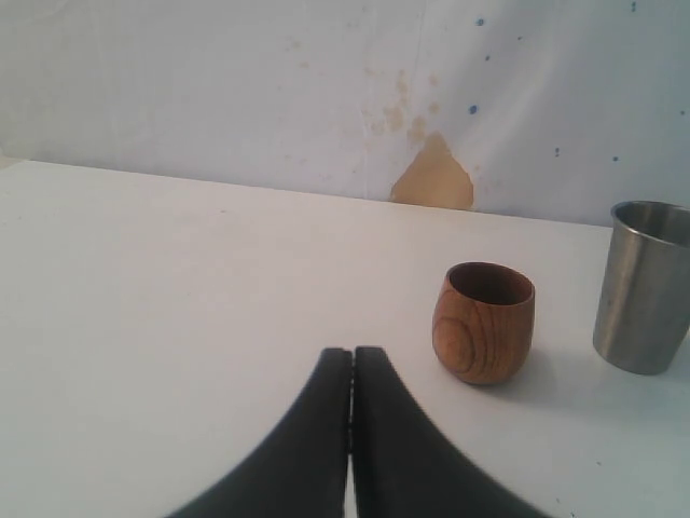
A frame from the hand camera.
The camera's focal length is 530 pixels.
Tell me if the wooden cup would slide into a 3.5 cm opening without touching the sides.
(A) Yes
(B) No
B

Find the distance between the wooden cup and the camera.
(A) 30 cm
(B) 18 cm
A

